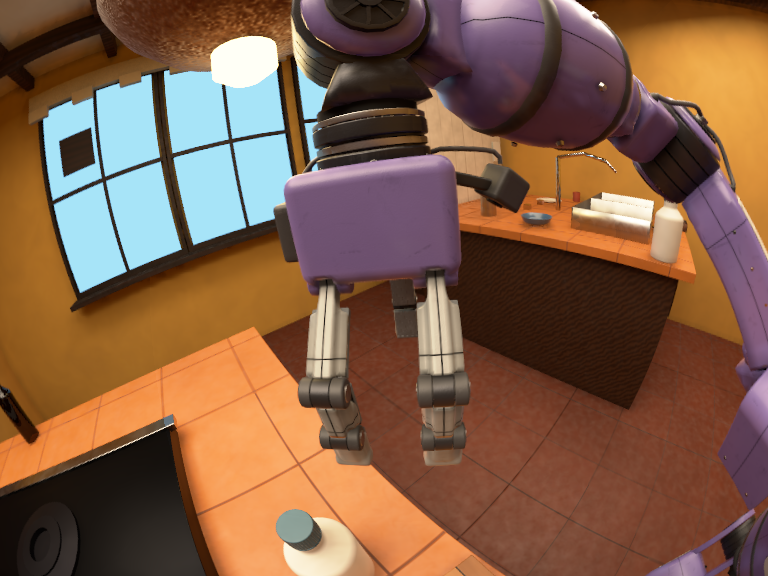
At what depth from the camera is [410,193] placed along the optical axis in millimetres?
120

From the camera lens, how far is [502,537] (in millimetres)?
887

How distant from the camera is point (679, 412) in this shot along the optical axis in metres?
1.09

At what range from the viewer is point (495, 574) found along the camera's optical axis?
259 mm

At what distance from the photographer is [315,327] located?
14.3 cm

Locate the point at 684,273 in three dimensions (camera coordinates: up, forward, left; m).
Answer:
(0.064, 0.839, -1.332)

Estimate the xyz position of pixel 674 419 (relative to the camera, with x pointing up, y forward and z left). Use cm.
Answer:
(-80.6, 107.0, -178.0)

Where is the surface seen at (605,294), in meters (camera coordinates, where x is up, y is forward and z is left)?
(-0.035, 1.280, -1.176)

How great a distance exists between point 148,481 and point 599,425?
1971 mm

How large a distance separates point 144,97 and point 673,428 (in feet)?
13.97

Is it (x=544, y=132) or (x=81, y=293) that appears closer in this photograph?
(x=544, y=132)

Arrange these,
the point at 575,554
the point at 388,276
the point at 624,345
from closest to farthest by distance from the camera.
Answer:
the point at 388,276
the point at 575,554
the point at 624,345

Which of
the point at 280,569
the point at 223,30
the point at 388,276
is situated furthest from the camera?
the point at 223,30

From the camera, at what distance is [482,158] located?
8.334 ft

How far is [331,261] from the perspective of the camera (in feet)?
0.45

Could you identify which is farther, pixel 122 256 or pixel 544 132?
pixel 122 256

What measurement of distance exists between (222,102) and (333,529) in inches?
106.45

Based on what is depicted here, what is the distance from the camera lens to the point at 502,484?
1137 millimetres

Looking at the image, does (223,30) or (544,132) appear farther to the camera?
(223,30)

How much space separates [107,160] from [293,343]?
2.24m

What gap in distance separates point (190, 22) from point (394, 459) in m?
1.94

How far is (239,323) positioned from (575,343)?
2.69 meters

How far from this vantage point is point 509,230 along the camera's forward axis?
61.70 inches
